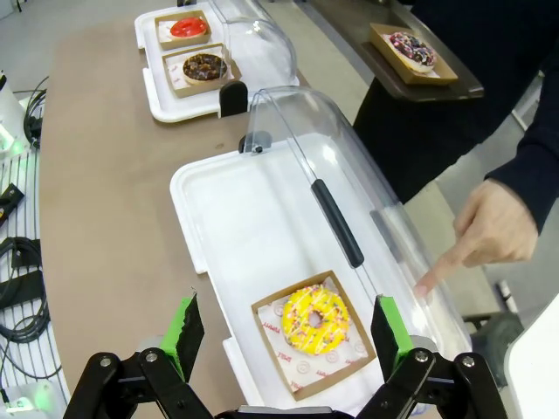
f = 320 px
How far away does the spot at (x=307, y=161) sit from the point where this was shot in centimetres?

33.5

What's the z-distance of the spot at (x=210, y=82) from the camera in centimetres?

58.5

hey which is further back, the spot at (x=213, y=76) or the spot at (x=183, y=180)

spot at (x=213, y=76)

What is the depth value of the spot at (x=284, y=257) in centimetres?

47.4

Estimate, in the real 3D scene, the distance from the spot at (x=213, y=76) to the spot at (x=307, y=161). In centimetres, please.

37.9

